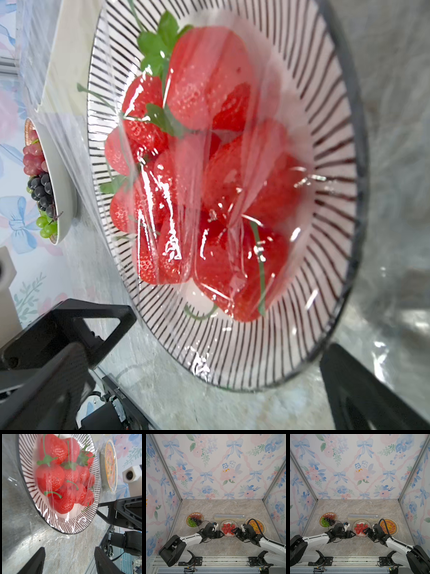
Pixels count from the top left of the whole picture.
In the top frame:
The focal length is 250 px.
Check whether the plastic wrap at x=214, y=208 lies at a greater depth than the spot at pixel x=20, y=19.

no

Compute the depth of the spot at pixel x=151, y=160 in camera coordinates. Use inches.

Estimated at 5.3 in.

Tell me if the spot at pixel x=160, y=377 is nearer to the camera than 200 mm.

no

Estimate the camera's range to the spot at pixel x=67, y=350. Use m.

Depth: 0.087 m.

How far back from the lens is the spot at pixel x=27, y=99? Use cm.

Approximately 60.0 cm.

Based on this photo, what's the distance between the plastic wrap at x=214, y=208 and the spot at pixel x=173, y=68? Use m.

Around 0.059 m, point to point.

